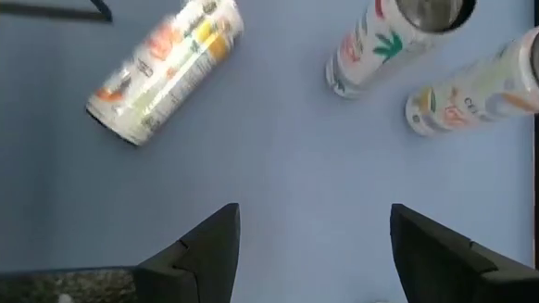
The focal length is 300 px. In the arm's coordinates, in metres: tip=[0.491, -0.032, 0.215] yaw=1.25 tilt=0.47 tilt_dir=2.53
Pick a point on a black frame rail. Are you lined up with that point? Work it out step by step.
Black frame rail: at (56, 13)
Going straight down, the gripper lands at: (271, 201)
Gap right in the image ≈ -0.212 m
Gap up in the image ≈ 0.182 m
Image right, in the arm's axes = (cos(yaw), sin(yaw)) = (cos(1.25), sin(1.25)) = (0.315, 0.949)
Image up, in the arm's axes = (-sin(yaw), cos(yaw)) = (-0.949, 0.315)
Move = gap right × image right + gap up × image up = -0.212 × (0.315, 0.949) + 0.182 × (-0.949, 0.315) = (-0.239, -0.144) m
New position = tip + move = (0.491, -0.032) + (-0.239, -0.144) = (0.252, -0.176) m
Length of the move = √((-0.239)² + (-0.144)²) = 0.279 m
Lined up (within 0.02 m)? 0.279 ≥ 0.02, so no
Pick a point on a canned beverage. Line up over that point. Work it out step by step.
Canned beverage: at (188, 44)
Going straight down, the gripper lands at: (271, 201)
Gap right in the image ≈ -0.077 m
Gap up in the image ≈ 0.133 m
Image right, in the arm's axes = (cos(yaw), sin(yaw)) = (cos(1.25), sin(1.25)) = (0.315, 0.949)
Image up, in the arm's axes = (-sin(yaw), cos(yaw)) = (-0.949, 0.315)
Move = gap right × image right + gap up × image up = -0.077 × (0.315, 0.949) + 0.133 × (-0.949, 0.315) = (-0.150, -0.031) m
New position = tip + move = (0.491, -0.032) + (-0.150, -0.031) = (0.341, -0.063) m
Length of the move = √((-0.150)² + (-0.031)²) = 0.153 m
Already lined up (within 0.02 m)? 0.153 ≥ 0.02, so no
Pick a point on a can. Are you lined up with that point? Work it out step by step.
Can: at (523, 82)
Going straight down, the gripper lands at: (271, 201)
Gap right in the image ≈ 0.153 m
Gap up in the image ≈ 0.081 m
Image right, in the arm's axes = (cos(yaw), sin(yaw)) = (cos(1.25), sin(1.25)) = (0.315, 0.949)
Image up, in the arm's axes = (-sin(yaw), cos(yaw)) = (-0.949, 0.315)
Move = gap right × image right + gap up × image up = 0.153 × (0.315, 0.949) + 0.081 × (-0.949, 0.315) = (-0.029, 0.171) m
New position = tip + move = (0.491, -0.032) + (-0.029, 0.171) = (0.462, 0.139) m
Length of the move = √((-0.029)² + 0.171²) = 0.173 m
Lined up (within 0.02 m)? 0.173 ≥ 0.02, so no
